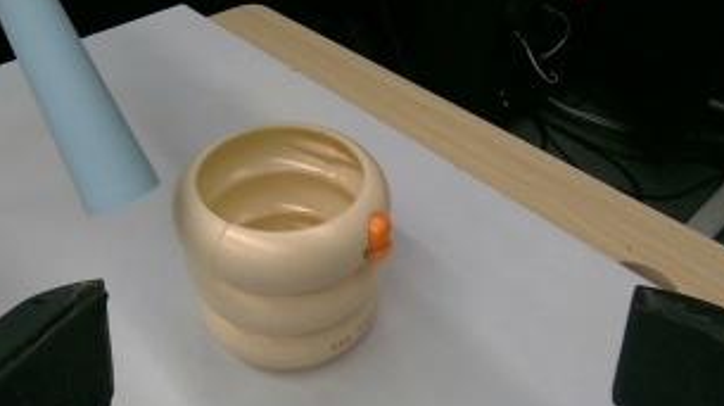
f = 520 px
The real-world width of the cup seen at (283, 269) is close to ninety-one millimetres.
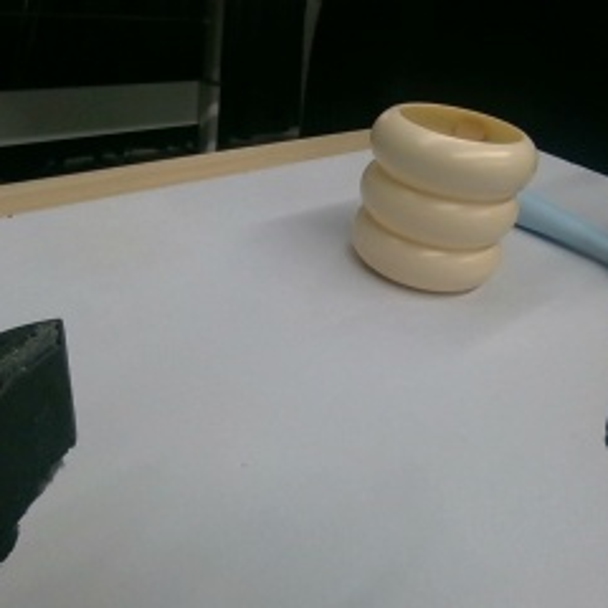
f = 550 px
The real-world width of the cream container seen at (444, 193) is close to one hundred one millimetres.
